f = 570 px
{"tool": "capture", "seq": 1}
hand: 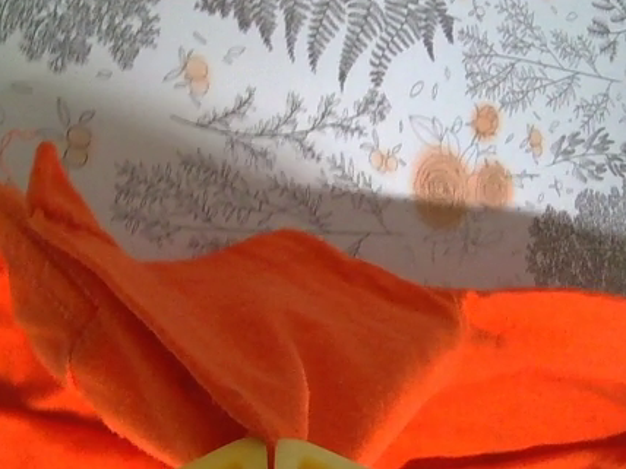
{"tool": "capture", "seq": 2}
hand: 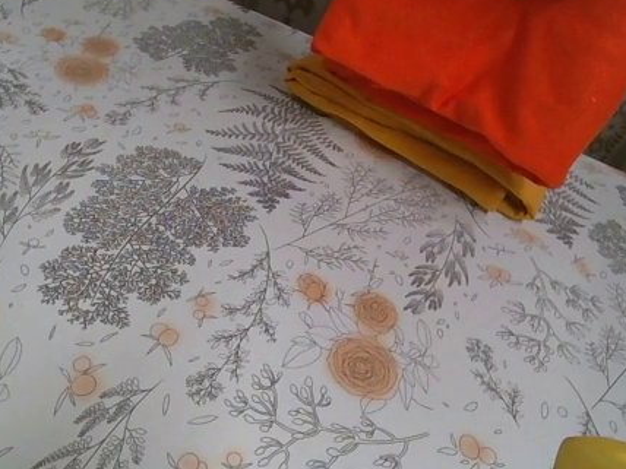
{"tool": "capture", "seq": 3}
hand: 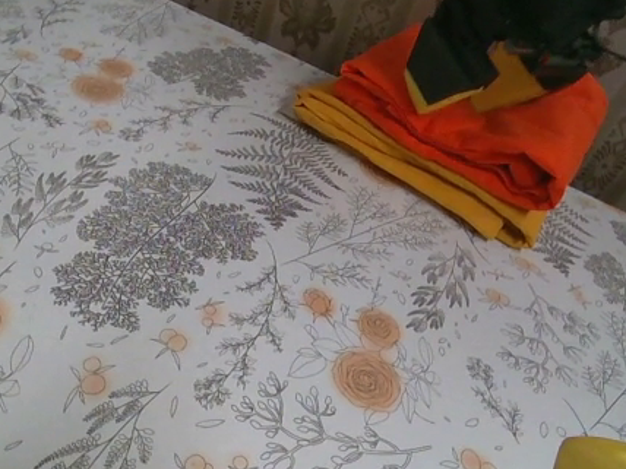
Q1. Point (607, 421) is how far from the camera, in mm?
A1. 346

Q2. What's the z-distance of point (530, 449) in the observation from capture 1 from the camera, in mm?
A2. 354

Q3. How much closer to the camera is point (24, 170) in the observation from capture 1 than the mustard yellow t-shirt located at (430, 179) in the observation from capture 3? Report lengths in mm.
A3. 250

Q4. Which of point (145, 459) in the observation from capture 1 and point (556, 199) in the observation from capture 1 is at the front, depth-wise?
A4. point (145, 459) in the observation from capture 1

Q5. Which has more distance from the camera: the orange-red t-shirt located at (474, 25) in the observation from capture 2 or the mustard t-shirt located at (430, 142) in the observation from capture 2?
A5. mustard t-shirt

